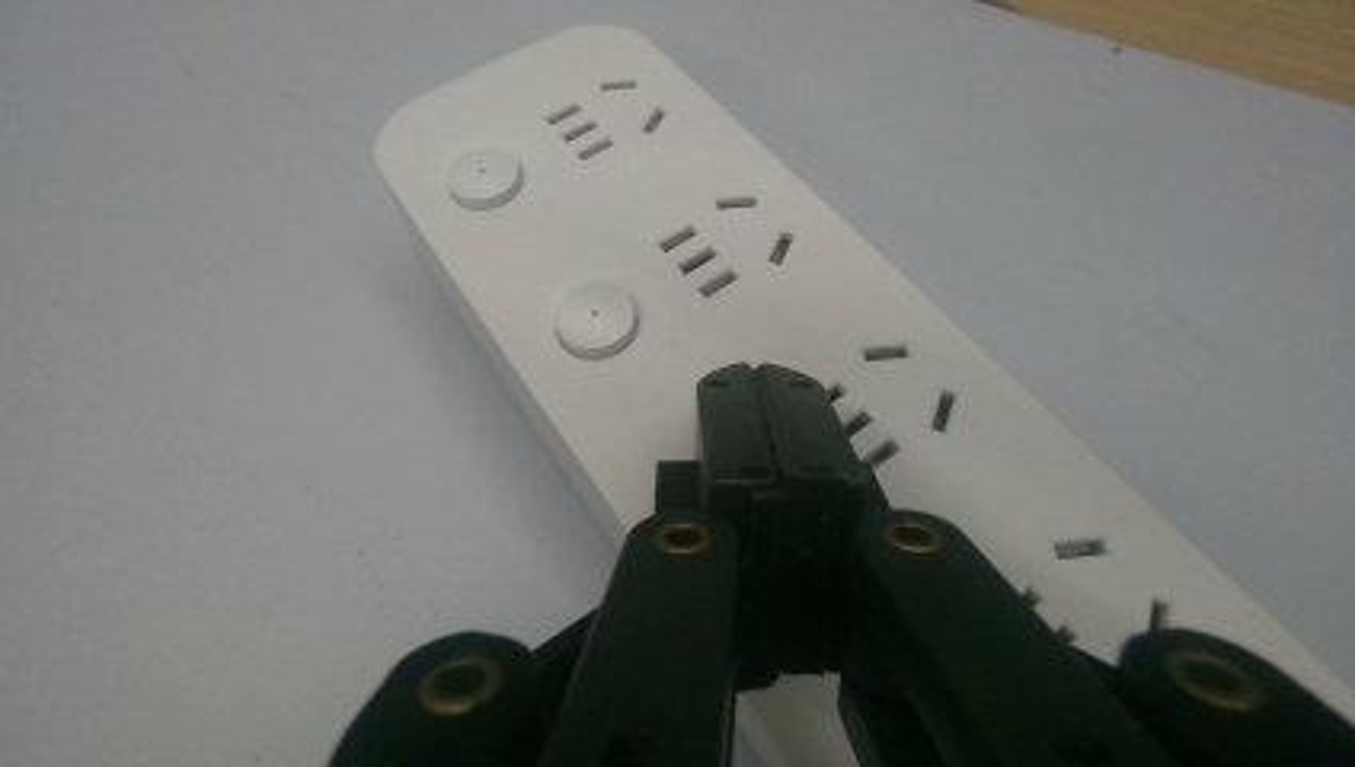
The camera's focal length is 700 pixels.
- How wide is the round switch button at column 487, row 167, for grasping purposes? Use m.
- 0.015m or so.
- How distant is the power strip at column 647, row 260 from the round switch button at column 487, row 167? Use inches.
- Roughly 1.5in.
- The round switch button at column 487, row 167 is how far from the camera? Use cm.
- The camera is 13.7cm from the round switch button at column 487, row 167.
